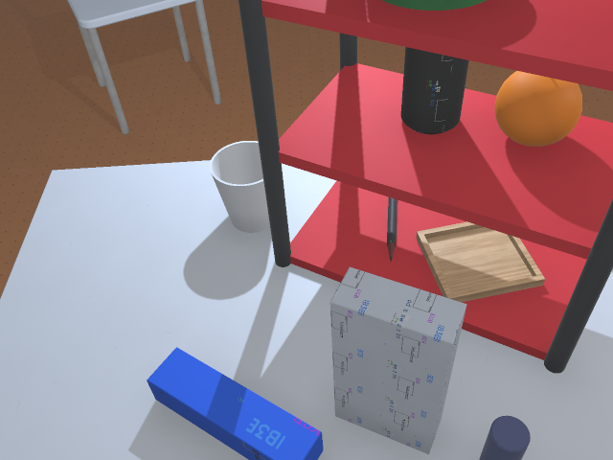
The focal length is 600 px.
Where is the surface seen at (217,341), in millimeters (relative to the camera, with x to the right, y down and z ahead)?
(-98, 123, 666)

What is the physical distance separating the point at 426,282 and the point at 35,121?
215.9cm

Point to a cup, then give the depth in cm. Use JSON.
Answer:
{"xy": [241, 196], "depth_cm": 72.0}

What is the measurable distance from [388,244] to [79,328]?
1.217 ft

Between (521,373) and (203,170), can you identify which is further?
(203,170)

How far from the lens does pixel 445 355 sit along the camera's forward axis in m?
0.444

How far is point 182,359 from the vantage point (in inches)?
23.83

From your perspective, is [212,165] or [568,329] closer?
[568,329]

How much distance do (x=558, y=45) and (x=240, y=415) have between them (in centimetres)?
40.8

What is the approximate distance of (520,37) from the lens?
43.5 centimetres

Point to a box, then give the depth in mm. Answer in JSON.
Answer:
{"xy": [393, 356], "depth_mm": 477}

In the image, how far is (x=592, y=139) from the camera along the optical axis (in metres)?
0.600

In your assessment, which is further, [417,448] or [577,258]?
[577,258]

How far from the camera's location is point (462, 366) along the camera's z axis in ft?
2.060

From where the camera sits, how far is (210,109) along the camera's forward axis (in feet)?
7.852

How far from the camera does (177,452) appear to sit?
58.0 cm

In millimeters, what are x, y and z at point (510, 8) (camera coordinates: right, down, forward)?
(158, -171, 466)

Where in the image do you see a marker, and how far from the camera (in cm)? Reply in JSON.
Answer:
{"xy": [392, 226], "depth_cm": 73.8}

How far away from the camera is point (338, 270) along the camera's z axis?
0.709 meters

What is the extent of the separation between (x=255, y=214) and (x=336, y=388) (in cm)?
27.0
